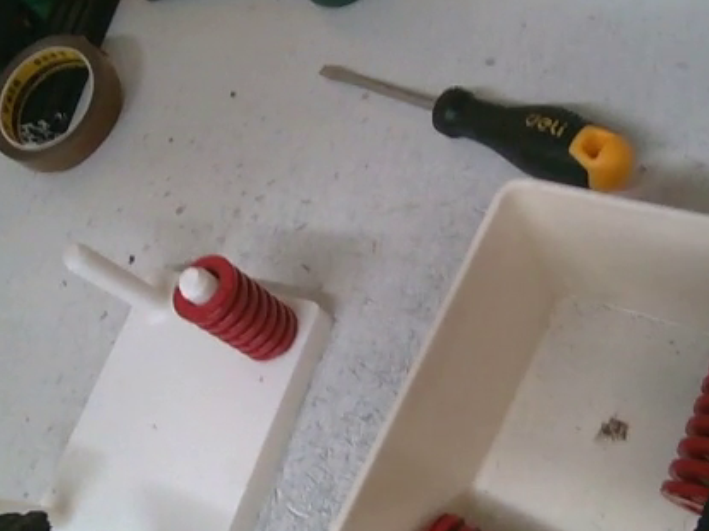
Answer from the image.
The brown tape roll seen at column 60, row 53 is roughly ten centimetres across.
Out of the screwdriver seen at column 550, row 140 and the brown tape roll seen at column 60, row 53, closest to the camera is the screwdriver.
